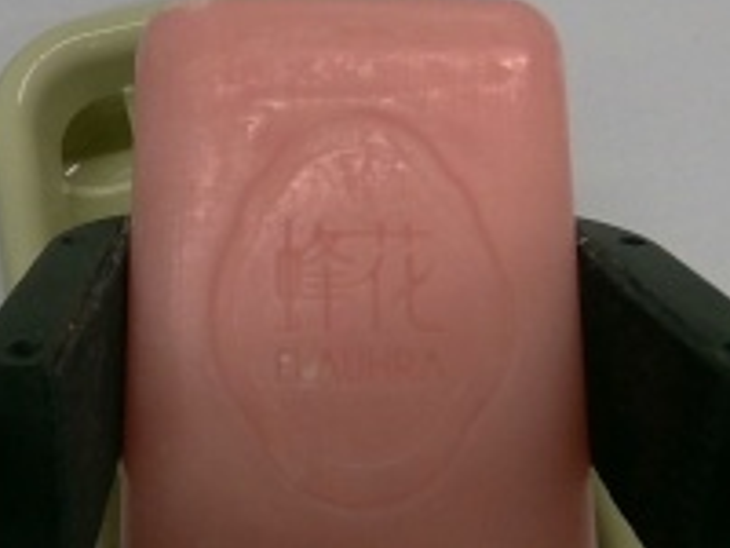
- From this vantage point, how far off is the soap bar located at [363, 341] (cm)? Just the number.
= 8.4
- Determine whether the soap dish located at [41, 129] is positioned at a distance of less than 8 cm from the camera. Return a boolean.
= False
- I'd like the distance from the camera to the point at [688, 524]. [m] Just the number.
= 0.079
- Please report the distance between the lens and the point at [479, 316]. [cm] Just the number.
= 8.7
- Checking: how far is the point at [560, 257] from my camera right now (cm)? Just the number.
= 9.1
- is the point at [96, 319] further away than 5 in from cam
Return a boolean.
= False
